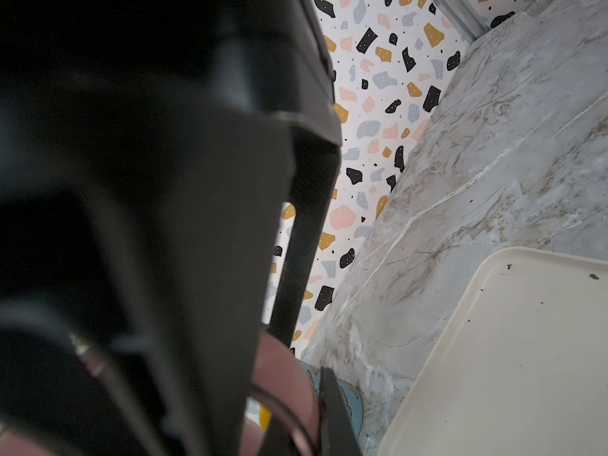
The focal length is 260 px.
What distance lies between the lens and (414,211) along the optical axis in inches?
17.64

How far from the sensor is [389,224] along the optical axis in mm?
496

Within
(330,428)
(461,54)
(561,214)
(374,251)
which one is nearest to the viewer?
(330,428)

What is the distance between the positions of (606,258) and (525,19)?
45.3 cm

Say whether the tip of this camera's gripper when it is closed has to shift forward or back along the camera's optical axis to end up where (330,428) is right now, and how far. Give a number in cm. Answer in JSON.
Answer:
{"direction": "back", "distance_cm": 2.8}

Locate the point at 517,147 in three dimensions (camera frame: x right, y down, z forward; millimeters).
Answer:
(274, -96, 323)

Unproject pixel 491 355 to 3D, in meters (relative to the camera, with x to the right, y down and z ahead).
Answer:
(0.175, 0.111, 0.228)

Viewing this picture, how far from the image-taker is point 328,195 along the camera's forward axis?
8.6cm

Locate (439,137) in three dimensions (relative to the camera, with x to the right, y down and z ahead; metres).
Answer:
(0.264, -0.163, 0.495)

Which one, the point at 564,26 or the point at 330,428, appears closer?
the point at 330,428

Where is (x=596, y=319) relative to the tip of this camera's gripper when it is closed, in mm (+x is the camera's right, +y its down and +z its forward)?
(214, 8, 88)

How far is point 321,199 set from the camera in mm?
86

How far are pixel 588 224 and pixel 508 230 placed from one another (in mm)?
65

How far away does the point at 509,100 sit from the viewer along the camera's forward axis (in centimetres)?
38.0

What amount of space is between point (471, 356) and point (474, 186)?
218mm

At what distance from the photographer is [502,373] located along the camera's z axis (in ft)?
0.70

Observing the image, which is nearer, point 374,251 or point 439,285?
point 439,285

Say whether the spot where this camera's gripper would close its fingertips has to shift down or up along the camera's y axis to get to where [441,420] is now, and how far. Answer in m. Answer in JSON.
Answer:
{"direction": "down", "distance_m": 0.120}

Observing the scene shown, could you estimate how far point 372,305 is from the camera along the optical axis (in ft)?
1.38

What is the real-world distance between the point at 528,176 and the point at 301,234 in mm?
332

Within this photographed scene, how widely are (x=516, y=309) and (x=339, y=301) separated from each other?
12.72 inches

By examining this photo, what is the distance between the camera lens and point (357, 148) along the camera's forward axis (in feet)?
1.89

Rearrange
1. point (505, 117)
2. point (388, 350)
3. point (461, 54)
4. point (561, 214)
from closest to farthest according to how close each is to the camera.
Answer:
point (561, 214) → point (388, 350) → point (505, 117) → point (461, 54)

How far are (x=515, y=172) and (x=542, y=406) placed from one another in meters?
0.24

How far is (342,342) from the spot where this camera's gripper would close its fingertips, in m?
0.38

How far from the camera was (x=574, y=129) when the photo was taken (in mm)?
270

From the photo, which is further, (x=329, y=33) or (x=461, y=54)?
(x=461, y=54)
